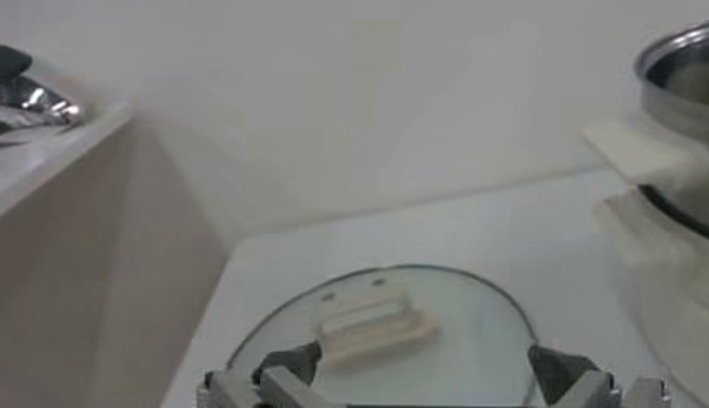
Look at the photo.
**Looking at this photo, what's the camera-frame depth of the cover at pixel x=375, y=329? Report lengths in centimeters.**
46.0cm or so.

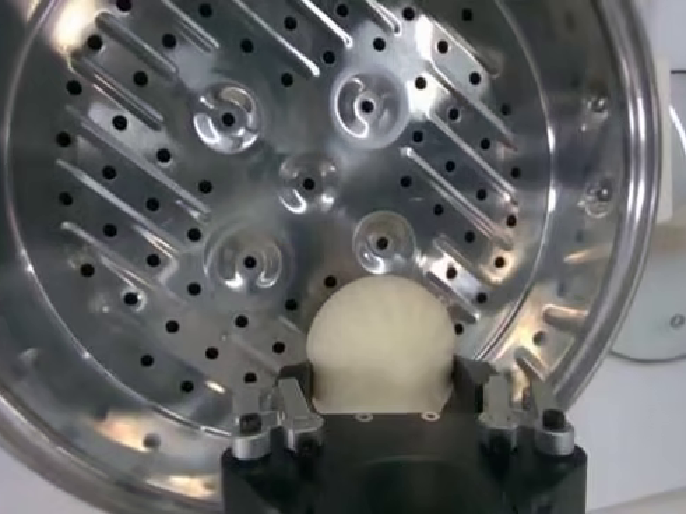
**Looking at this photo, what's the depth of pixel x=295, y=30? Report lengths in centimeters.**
23.6cm or so.

